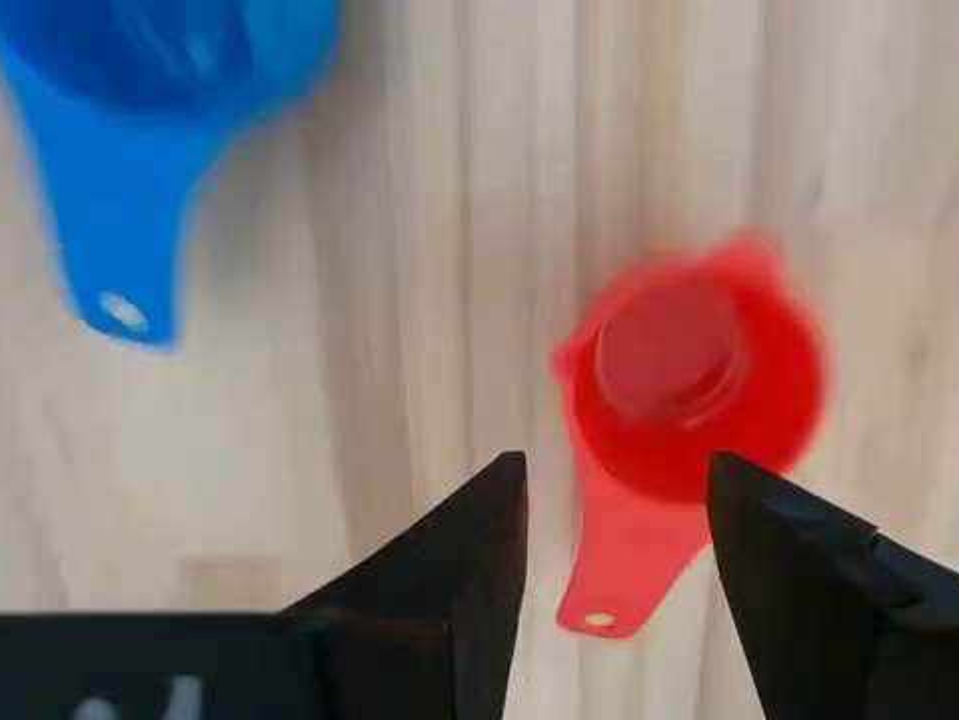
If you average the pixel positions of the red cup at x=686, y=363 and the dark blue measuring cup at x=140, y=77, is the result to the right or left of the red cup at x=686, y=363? left
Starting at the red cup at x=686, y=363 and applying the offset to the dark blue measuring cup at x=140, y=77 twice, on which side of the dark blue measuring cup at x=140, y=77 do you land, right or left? left
